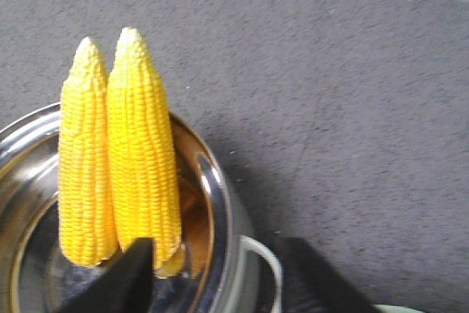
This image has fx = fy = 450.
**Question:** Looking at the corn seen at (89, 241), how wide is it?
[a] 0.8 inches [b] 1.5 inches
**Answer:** [b]

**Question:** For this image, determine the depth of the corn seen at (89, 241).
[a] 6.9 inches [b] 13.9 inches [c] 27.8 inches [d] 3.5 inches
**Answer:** [b]

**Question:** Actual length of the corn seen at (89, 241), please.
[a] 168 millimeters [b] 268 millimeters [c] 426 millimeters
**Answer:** [a]

